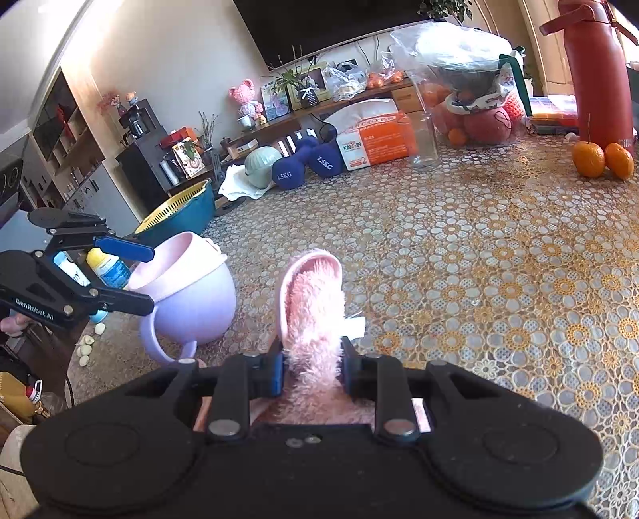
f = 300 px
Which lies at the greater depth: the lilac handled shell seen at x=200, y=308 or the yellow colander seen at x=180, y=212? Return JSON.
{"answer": "yellow colander"}
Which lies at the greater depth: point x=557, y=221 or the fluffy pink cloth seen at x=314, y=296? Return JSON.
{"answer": "point x=557, y=221"}
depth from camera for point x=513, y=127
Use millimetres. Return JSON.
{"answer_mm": 367}
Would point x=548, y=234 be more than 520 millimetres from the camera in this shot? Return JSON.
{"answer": false}
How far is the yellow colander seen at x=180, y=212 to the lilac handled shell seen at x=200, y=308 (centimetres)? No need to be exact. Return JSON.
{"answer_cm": 32}
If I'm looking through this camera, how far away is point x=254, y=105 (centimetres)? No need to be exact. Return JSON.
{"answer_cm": 193}
